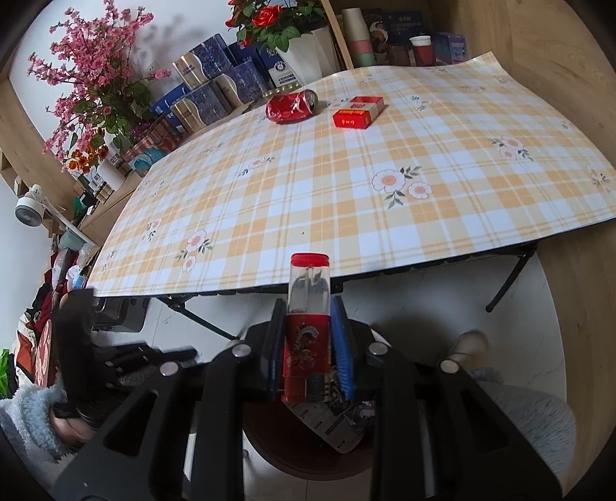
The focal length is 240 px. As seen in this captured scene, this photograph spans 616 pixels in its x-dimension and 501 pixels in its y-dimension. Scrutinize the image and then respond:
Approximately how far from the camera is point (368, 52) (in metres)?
0.48

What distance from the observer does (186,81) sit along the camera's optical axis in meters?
0.67

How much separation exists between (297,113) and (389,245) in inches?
13.21

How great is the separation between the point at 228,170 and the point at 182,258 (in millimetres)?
187

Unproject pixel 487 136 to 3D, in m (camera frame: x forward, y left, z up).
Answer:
(0.240, -0.258, 0.159)

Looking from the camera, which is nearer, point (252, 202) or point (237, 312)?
point (252, 202)

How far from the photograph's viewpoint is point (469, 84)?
346 millimetres

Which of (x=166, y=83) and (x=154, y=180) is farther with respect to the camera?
(x=166, y=83)

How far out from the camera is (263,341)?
8.8cm

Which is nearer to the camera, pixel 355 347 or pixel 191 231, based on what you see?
pixel 355 347

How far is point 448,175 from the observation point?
0.746 ft

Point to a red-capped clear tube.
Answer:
(308, 328)

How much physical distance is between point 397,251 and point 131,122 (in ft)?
4.27

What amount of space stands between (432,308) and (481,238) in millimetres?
512

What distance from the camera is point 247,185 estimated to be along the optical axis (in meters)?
0.35

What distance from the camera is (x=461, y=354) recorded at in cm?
43.7

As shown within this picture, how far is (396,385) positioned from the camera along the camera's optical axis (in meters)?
0.06

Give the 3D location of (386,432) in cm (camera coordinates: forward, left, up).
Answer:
(4.4, -2.0, -4.6)
